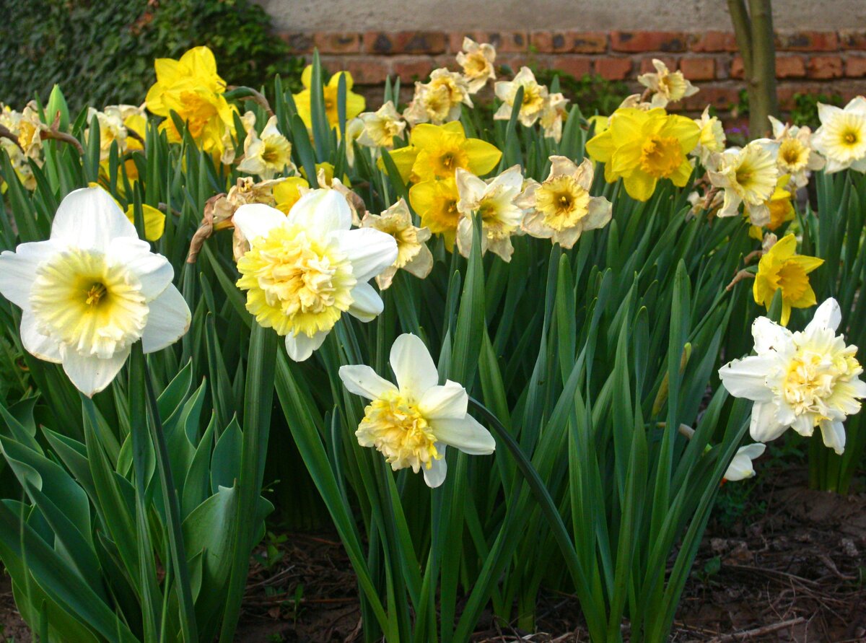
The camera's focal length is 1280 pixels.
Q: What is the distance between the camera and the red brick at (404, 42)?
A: 10.8 feet
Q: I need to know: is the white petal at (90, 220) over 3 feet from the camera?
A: no
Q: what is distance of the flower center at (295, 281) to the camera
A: 2.4 feet
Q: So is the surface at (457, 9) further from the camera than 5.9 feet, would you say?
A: yes
